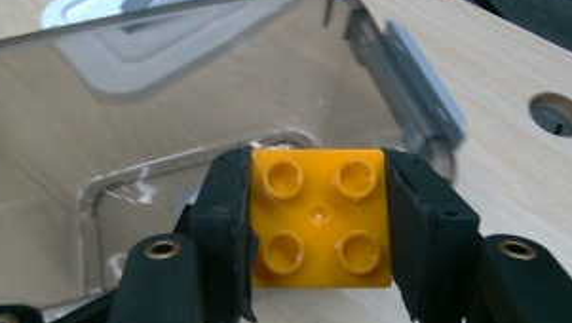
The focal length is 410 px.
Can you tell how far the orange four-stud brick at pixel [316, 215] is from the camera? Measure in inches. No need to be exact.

About 4 in.

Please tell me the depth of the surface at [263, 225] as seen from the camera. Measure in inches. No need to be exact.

The depth is 4 in.

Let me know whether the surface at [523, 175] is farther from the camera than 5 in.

Yes

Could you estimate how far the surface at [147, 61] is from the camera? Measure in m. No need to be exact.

Estimated at 0.26 m.

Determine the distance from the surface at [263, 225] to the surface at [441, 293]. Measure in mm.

Approximately 39 mm.

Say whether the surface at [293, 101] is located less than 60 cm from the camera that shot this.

Yes

